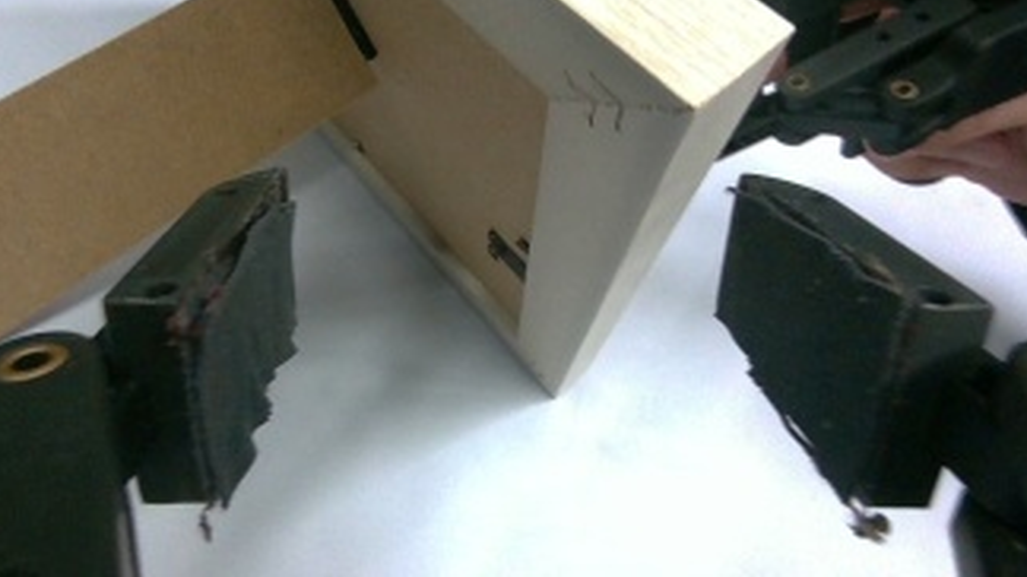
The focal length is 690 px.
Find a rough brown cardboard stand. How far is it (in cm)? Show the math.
Location: (42, 188)
Opposite edges: (13, 92), (103, 263)
Apparent size = √((103 - 13)² + (263 - 92)²) = 193 px
True size ≈ 5.3 cm
Depth = focal length × true size / apparent size = 690 × 5.3 / 193 = 18.9 cm
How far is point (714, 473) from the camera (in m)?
0.254
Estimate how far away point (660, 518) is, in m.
0.238
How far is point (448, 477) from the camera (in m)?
0.229
